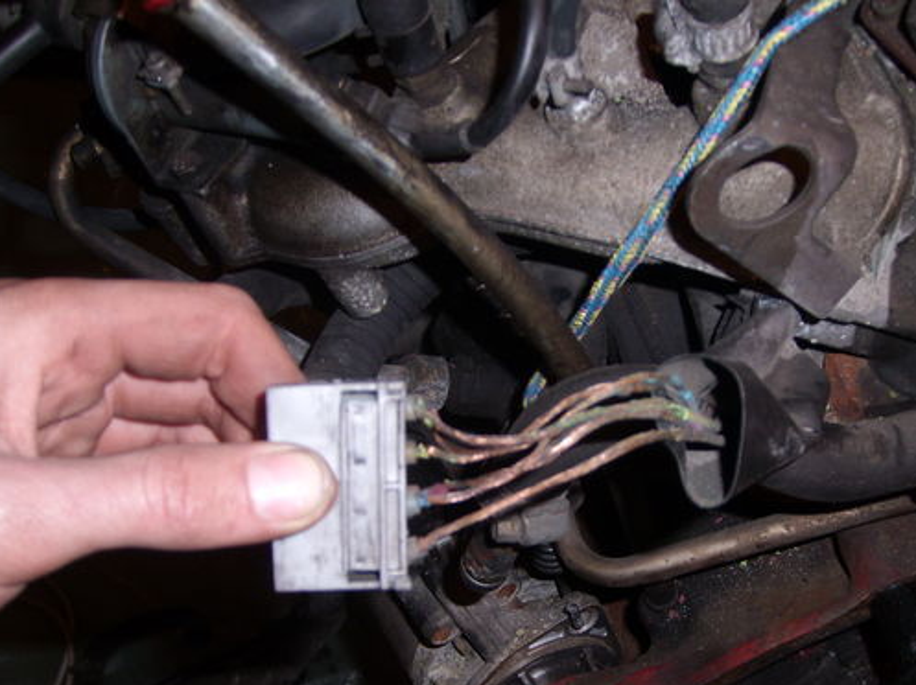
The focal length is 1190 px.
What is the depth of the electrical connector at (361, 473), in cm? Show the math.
Edge pixels: (337, 382), (337, 591)
True span ≈ 4.7 cm
Span in pixels = 591 − 382 = 209 px
Distance from the camera = focal length × true span ÷ span in pixels = 1190 × 4.7 ÷ 209 = 26.8 cm
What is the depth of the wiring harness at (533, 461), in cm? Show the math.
Edge pixels: (409, 542), (718, 424)
True span ≈ 7.9 cm
Span in pixels = √((718 − 409)² + (542 − 424)²) = 331 px
Distance from the camera = focal length × true span ÷ span in pixels = 1190 × 7.9 ÷ 331 = 28.4 cm
